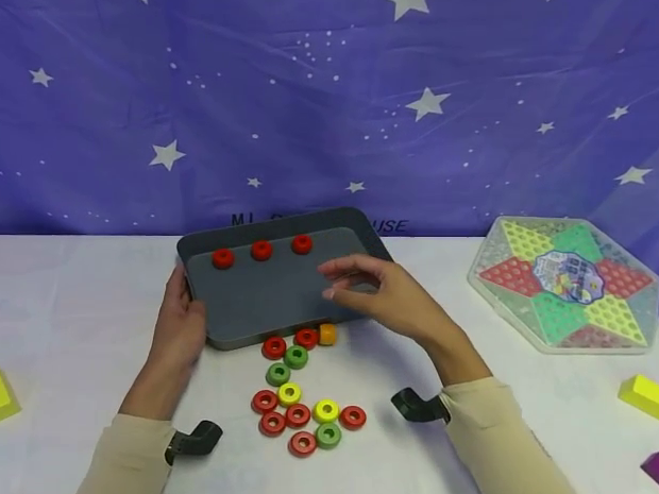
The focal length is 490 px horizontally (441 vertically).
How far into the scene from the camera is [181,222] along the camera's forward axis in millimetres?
705

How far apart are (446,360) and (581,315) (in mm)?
320

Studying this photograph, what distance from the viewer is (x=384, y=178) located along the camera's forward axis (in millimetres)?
660

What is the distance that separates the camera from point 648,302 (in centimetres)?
69.8

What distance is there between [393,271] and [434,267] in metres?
0.23

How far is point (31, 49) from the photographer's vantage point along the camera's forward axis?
46.2cm

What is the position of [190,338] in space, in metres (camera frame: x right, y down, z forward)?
(-0.142, 0.103, 0.483)

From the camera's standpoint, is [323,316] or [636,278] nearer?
[323,316]

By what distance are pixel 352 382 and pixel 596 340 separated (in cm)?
33.9

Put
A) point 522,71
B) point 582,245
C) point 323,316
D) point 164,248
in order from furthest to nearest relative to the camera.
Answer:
point 582,245, point 164,248, point 323,316, point 522,71

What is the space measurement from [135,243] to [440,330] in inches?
17.65

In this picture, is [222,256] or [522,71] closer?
[522,71]

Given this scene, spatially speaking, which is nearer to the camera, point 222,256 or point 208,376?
point 208,376

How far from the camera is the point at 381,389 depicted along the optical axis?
0.56 m

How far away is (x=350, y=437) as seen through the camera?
0.52 metres

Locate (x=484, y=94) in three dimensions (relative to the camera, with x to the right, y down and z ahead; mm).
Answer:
(170, -184, 566)

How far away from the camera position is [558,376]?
0.62m

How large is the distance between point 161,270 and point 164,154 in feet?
0.54

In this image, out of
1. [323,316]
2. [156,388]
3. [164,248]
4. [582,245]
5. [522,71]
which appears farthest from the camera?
[582,245]

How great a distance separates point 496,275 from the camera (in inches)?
27.63

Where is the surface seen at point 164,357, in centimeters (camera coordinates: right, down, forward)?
(-16.2, 12.0, 46.2)

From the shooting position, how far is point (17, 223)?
653 millimetres

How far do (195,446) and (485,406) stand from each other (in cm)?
27.9
